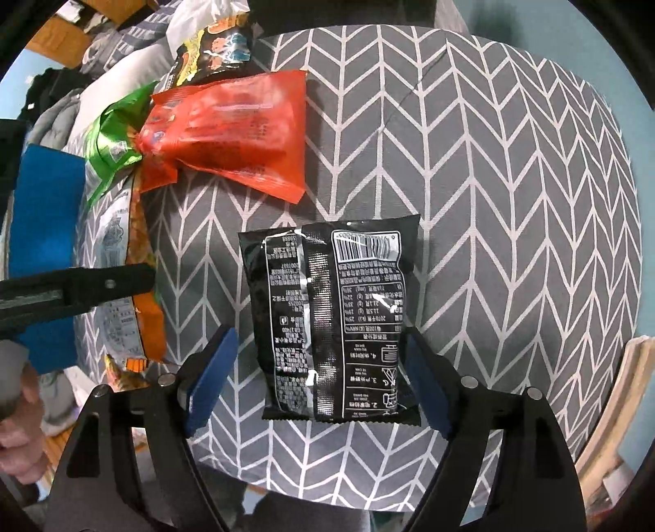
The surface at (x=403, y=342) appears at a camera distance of 107 millimetres.
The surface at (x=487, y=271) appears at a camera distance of 108 millimetres.
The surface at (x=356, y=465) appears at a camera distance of 125 millimetres.
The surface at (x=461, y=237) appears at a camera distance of 112 millimetres.
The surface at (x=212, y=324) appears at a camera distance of 151 millimetres.
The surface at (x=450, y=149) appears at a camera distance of 113 millimetres.
